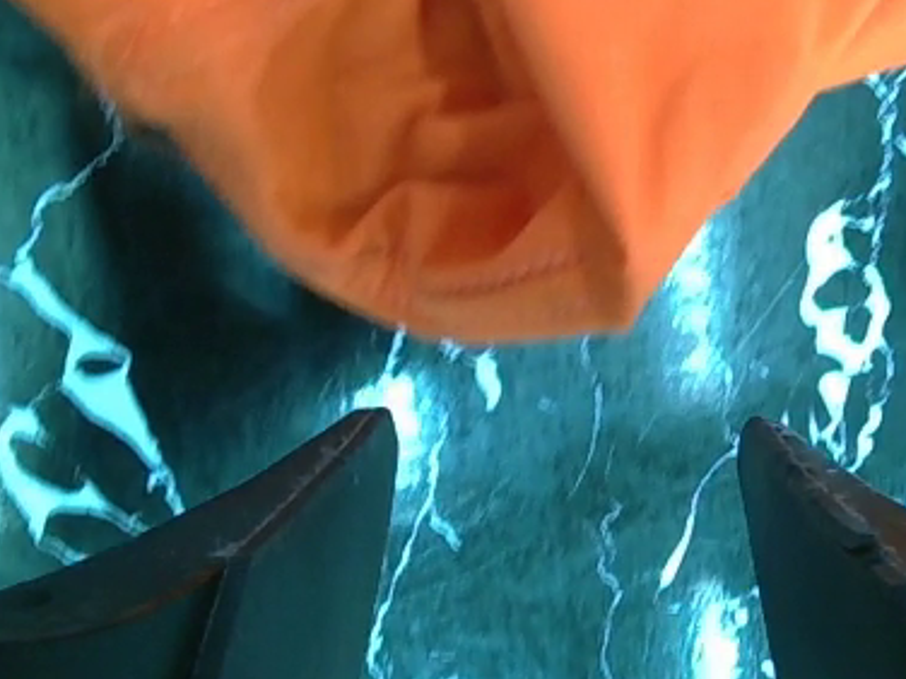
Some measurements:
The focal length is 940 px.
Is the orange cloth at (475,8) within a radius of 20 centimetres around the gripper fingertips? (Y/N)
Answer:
Y
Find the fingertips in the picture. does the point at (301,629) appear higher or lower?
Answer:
lower
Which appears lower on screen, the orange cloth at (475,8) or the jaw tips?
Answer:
the jaw tips
